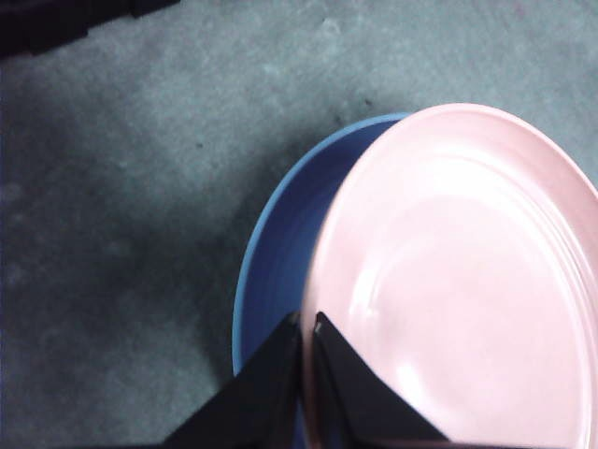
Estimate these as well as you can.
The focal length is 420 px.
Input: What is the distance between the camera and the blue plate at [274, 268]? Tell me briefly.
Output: 16.8 cm from the camera.
